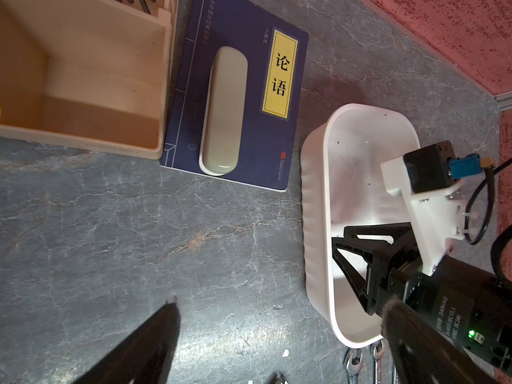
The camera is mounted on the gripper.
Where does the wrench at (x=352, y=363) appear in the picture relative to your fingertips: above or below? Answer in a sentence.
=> The wrench at (x=352, y=363) appears below the fingertips in the picture.
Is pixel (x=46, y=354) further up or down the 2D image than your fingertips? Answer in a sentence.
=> In the 2D image, pixel (x=46, y=354) appears further down.
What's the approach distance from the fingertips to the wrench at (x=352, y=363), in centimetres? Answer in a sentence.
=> Looking down the gripper's axis, the fingertips are behind the wrench at (x=352, y=363) by 10.9 centimetres.
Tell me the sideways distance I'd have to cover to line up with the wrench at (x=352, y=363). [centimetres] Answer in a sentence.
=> Relative to the jaws, the side-to-side position of the wrench at (x=352, y=363) is 10.1 centimetres to the right.
